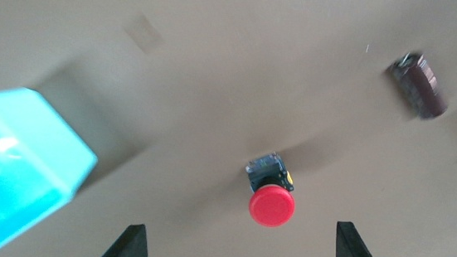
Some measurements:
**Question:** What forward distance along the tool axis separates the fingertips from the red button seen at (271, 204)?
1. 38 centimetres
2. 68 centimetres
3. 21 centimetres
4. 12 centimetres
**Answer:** 4. 12 centimetres

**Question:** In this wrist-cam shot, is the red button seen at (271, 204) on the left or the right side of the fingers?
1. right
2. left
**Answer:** 1. right

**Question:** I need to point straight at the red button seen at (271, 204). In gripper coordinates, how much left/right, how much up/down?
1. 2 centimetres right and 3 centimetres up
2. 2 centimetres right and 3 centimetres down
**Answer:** 2. 2 centimetres right and 3 centimetres down

